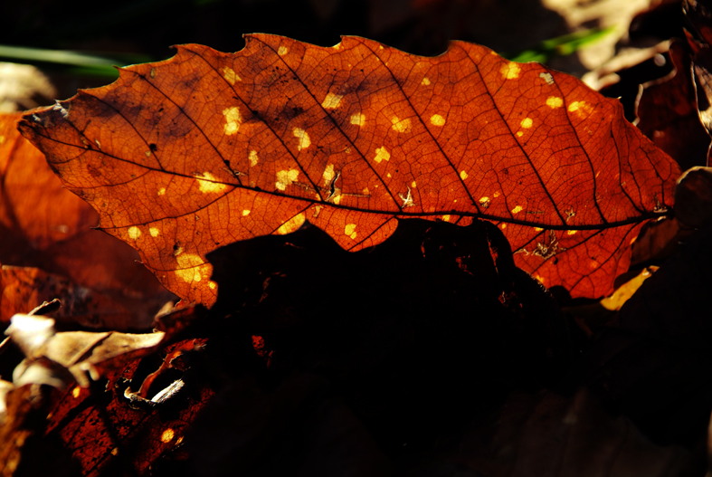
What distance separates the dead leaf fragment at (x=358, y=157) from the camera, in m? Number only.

0.121

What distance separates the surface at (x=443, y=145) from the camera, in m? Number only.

0.121

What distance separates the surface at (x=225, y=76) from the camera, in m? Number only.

0.116

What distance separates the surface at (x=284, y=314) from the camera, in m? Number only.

0.115

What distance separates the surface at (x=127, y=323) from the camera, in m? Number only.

0.165

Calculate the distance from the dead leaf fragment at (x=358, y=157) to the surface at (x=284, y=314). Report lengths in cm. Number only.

3.3

